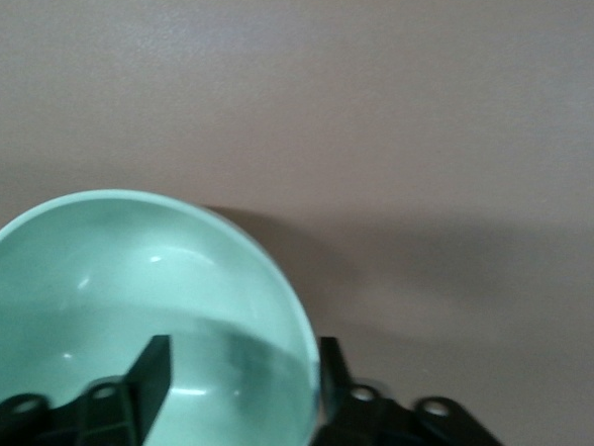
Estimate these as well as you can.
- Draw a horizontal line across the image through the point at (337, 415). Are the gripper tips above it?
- yes
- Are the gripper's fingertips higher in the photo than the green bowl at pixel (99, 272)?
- no
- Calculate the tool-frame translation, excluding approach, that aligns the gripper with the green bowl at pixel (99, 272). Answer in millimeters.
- left by 68 mm; up by 31 mm
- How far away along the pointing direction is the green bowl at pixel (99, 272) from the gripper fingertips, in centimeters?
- 1.7 cm
